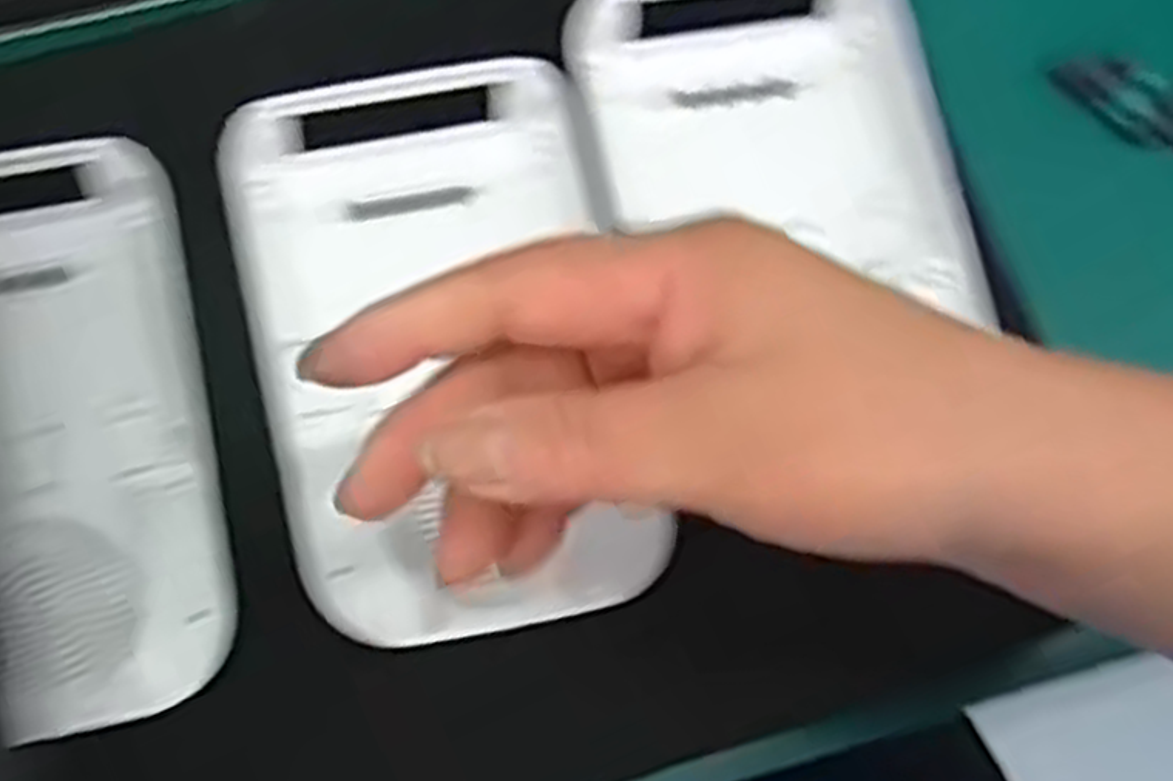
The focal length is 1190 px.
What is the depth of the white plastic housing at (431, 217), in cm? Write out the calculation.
Opposite edges: (390, 74), (502, 633)
Real span ≈ 15.4 cm
Apparent span = √((502 - 390)² + (633 - 74)²) = 570 px
Distance from the camera = focal length · real span / apparent span = 1190 · 15.4 / 570 = 32.2 cm
